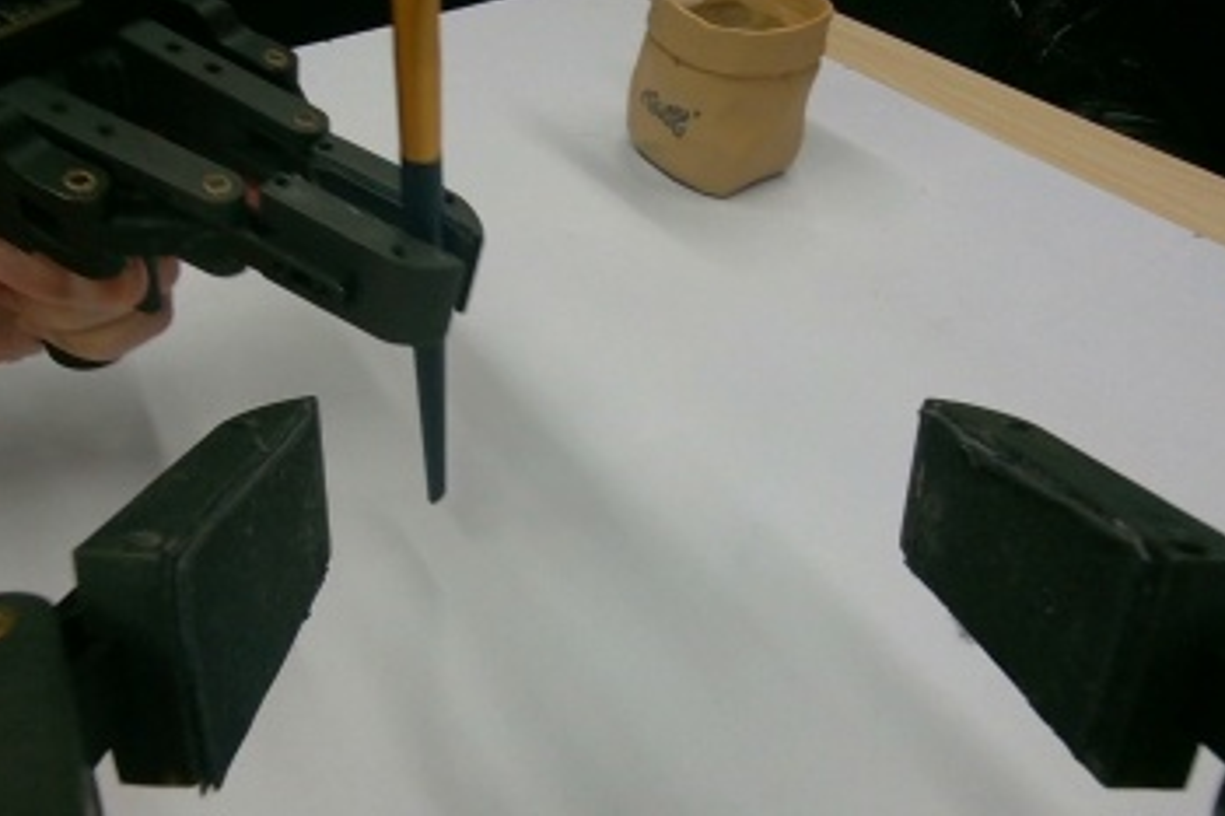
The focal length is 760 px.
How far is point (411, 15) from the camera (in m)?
0.097
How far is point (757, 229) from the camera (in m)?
0.334
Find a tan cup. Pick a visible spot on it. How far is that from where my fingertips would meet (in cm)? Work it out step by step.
Where the fingertips would meet: pixel (611, 439), depth ≈ 11.2 cm
Tan cup: pixel (729, 50), depth ≈ 30.0 cm
Forward = object depth − fingertip depth = 30.0 − 11.2 = 18.8 cm
Right of the fingertips ≈ 6.2 cm
Down from the fingertips ≈ -14.2 cm
Distance = √(forward² + right² + down²) = √(18.8² + 6.2² + (-14.2)²) = 24.4 cm
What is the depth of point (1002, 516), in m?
0.077
